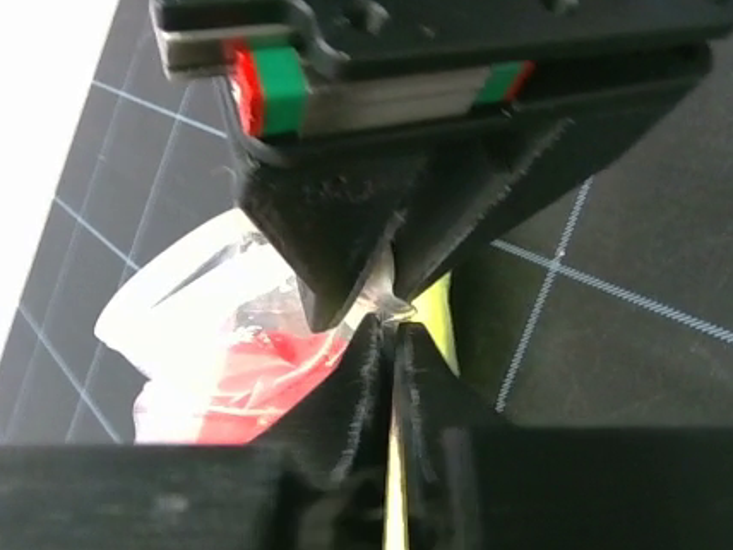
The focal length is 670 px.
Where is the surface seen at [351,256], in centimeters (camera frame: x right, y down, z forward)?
(-0.2, -0.3, 10.0)

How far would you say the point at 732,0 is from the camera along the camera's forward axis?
6.8 centimetres

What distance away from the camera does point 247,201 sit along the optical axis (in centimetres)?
7.5

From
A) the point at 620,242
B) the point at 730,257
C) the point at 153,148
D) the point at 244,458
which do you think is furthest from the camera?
the point at 153,148

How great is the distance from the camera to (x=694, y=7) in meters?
0.067

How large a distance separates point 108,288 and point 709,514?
51.3 centimetres

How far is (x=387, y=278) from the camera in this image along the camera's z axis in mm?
128

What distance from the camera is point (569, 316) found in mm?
236

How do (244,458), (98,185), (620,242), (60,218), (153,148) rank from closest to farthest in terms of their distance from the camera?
(244,458) < (620,242) < (153,148) < (98,185) < (60,218)

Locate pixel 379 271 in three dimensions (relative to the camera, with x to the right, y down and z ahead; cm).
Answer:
(0.3, -0.1, 12.6)

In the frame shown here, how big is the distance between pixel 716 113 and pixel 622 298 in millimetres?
68

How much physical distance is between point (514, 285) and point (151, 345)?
5.26 inches

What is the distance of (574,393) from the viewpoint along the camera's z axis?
23.0cm

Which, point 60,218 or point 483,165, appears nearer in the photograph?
point 483,165

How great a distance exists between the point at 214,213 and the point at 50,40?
299 millimetres

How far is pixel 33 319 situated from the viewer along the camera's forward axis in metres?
0.594

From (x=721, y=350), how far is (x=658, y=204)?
5.2cm

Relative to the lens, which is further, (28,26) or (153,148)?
(28,26)

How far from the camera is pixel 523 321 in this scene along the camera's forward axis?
9.81 inches

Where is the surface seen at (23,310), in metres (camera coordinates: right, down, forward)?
(-0.305, 0.032, 0.617)

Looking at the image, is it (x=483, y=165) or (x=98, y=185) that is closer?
(x=483, y=165)

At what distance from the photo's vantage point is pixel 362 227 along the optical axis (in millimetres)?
90

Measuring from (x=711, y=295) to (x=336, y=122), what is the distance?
6.96 inches
